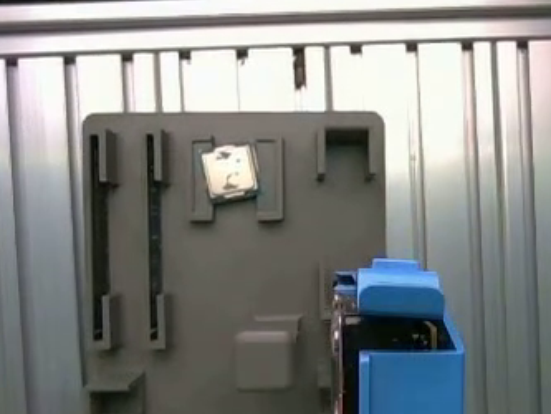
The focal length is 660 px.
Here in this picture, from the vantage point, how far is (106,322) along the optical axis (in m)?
0.438

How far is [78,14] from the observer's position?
1.575ft

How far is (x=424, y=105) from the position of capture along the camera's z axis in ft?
1.525

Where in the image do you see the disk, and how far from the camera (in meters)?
[411,393], 0.115 meters

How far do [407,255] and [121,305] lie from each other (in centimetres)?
20.1

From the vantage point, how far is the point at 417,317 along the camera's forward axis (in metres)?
0.125

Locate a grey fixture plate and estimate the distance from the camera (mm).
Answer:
(235, 307), 456 mm

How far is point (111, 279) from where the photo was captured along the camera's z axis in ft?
1.511

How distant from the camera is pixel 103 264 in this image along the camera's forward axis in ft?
1.498

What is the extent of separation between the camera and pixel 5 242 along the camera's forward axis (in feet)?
1.562

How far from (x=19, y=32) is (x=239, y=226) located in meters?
0.207

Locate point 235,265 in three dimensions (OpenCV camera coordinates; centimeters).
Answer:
(-2.7, 4.1, 45.7)

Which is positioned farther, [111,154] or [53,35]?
[53,35]

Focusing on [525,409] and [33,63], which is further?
[33,63]

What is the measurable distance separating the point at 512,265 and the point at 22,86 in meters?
0.366

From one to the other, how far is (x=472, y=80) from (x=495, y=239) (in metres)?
0.115

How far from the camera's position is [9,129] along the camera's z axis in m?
0.482

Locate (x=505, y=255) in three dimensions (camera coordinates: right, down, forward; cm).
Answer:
(16.5, 3.5, 45.5)

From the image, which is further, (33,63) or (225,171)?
(33,63)
